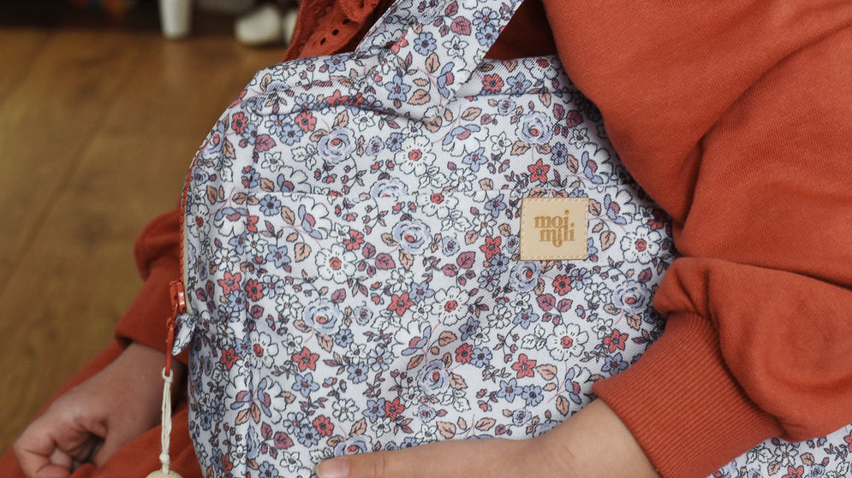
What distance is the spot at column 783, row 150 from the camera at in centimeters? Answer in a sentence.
That's 60.8cm.
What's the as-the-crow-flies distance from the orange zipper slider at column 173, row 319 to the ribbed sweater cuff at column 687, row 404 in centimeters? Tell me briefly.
roughly 21.2cm
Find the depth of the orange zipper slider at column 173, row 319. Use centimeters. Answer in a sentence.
That's 65.1cm.
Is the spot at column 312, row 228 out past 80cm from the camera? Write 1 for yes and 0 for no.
0
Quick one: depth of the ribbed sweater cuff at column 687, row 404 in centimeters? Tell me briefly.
Close to 61.7cm.
